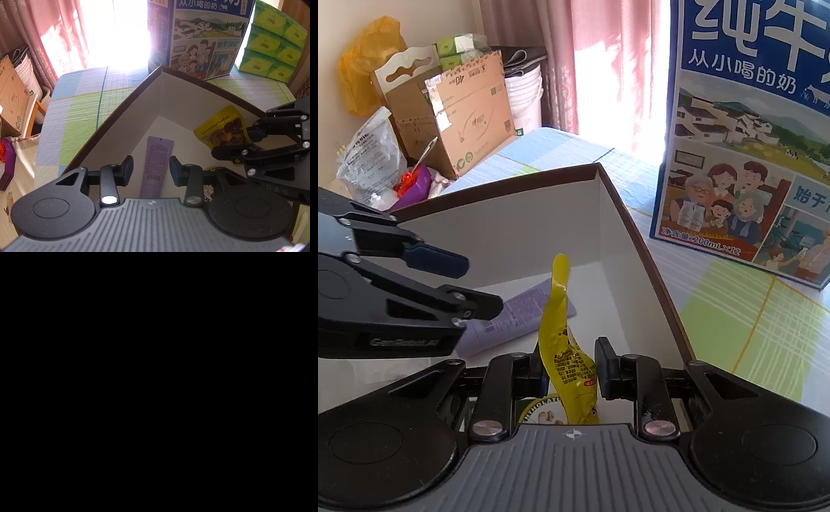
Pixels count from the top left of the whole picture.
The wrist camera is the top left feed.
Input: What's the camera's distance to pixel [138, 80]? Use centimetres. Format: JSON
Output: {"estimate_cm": 34.5}
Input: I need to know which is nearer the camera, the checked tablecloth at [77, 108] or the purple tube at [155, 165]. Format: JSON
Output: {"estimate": "purple tube"}
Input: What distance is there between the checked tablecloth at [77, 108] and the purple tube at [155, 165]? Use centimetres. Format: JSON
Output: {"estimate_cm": 21.5}
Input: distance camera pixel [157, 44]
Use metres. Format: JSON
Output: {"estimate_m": 0.243}
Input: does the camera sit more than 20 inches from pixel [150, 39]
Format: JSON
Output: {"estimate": false}
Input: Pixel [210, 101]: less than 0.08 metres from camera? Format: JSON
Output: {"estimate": false}
